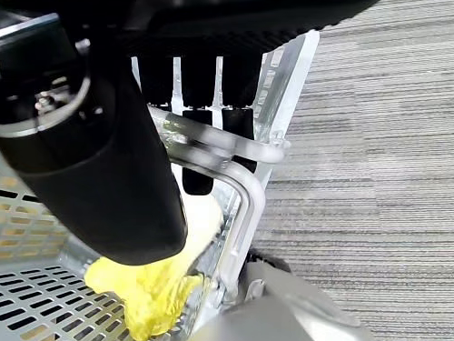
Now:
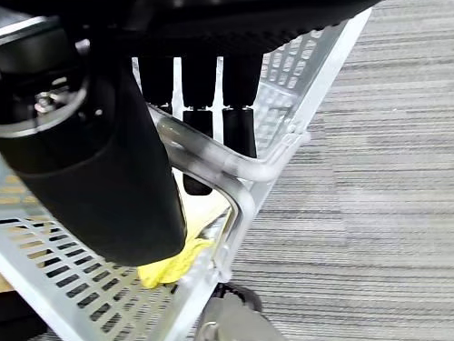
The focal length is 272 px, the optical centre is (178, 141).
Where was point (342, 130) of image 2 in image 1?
[374, 95]
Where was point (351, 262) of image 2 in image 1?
[382, 229]
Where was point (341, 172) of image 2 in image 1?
[372, 139]
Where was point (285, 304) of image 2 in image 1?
[315, 271]
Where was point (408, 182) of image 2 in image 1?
[442, 147]
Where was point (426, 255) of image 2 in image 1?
out of view
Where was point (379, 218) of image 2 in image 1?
[411, 185]
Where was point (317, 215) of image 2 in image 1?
[346, 184]
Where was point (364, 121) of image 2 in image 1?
[396, 85]
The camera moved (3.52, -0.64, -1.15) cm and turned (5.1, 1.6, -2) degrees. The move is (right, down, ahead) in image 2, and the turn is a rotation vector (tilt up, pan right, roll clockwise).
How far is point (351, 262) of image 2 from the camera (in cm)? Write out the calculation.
Match in image 1: (382, 229)
Lens distortion: small
Without the rotation = (382, 229) rotated by (-5.1, -1.6, 2) degrees = (373, 262)
Parallax in x = 373 - 351 = 22 px
Pixels from centre = 373 - 178 = 195 px
Depth = (focal length × move right - pixels from centre × move ahead) / parallax = (272 × 3.52 - 195 × (-1.15)) / 22 = (957.44 - (-224.25)) / 22 = 1181.69 / 22 = 53.7 cm
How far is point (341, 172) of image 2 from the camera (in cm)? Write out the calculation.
Match in image 1: (372, 139)
Lens distortion: small
Without the rotation = (372, 139) rotated by (-5.1, -1.6, 2) degrees = (361, 170)
Parallax in x = 361 - 341 = 20 px
Pixels from centre = 361 - 178 = 183 px
Depth = (focal length × move right - pixels from centre × move ahead) / parallax = (272 × 3.52 - 183 × (-1.15)) / 20 = (957.44 - (-210.45)) / 20 = 1167.89 / 20 = 58.4 cm
